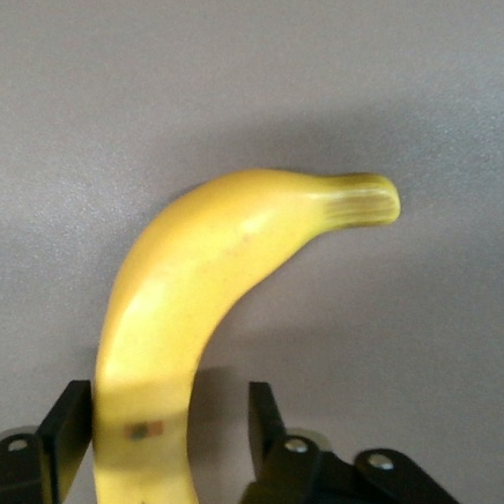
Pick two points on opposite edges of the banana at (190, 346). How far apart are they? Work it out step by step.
Real size ~ 12.5 cm
Endpoints: (96, 492), (301, 175)
Size in pixels = sqrt((301 - 96)**2 + (492 - 175)**2) = 378 px
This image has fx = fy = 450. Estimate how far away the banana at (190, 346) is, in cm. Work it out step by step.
Distance = focal length * real size / size in pixels = 450 * 12.5 / 378 = 14.9 cm
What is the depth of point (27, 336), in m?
0.180
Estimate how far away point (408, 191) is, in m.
0.159
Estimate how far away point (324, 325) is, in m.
0.168
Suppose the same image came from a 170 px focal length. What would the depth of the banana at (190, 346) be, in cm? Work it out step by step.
Distance = focal length * real size / size in pixels = 170 * 12.5 / 378 = 5.6 cm
